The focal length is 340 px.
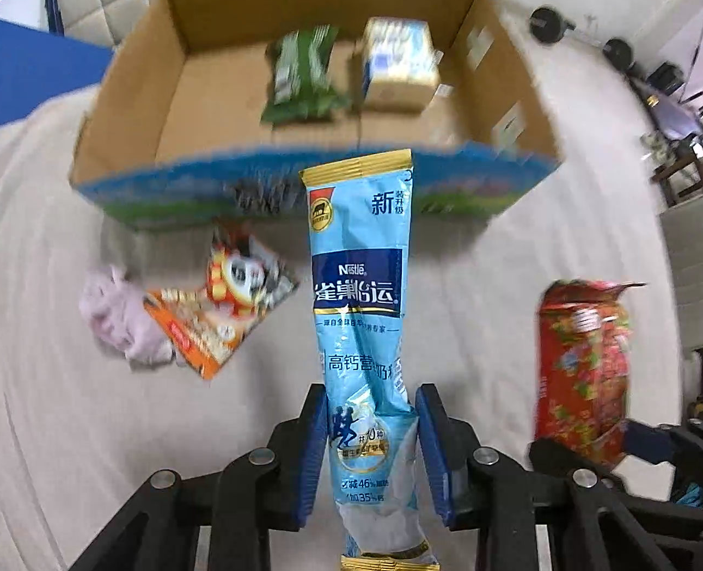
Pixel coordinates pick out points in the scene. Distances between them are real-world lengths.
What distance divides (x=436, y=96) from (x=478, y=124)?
4.8 cm

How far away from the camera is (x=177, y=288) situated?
21.6 centimetres

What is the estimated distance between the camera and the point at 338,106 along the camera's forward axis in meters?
0.259

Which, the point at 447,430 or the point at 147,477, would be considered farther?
the point at 147,477

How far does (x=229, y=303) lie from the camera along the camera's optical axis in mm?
216

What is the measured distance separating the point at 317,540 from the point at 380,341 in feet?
0.639

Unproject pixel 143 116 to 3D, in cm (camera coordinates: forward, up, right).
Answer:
(23.8, 15.9, -19.5)

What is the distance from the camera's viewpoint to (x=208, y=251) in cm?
22.4

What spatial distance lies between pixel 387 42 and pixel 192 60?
200 mm

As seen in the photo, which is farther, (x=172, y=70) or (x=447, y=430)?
(x=172, y=70)

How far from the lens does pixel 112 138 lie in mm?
200

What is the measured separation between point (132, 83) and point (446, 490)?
34.8 cm

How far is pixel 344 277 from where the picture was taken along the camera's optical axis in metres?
0.086

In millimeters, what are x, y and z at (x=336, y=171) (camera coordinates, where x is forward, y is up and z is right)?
(85, 30, -4)

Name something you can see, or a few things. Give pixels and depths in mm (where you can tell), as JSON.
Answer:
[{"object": "open box", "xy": [282, 188]}, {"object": "blue pouch", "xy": [363, 327], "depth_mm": 86}, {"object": "white cloth", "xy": [42, 425]}]

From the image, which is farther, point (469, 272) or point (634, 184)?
point (634, 184)

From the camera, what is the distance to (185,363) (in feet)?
0.674

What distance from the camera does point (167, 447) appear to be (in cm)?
19.0
